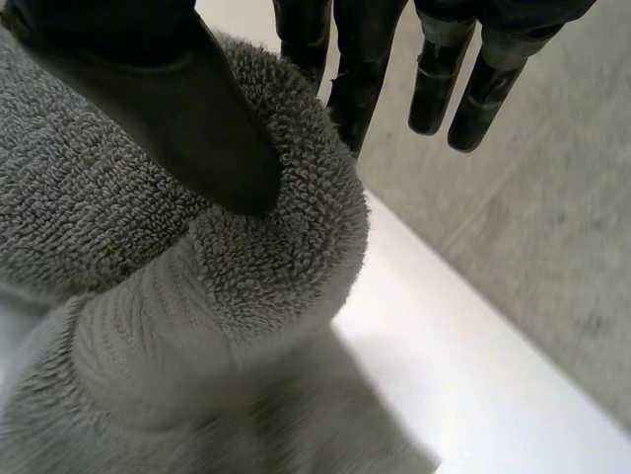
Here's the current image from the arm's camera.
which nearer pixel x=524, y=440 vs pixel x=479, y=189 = pixel x=524, y=440
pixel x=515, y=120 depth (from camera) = 21.7 in
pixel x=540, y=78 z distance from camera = 20.8 in
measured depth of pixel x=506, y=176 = 21.9 in
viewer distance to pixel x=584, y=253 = 19.1 in
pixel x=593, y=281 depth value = 18.8 in
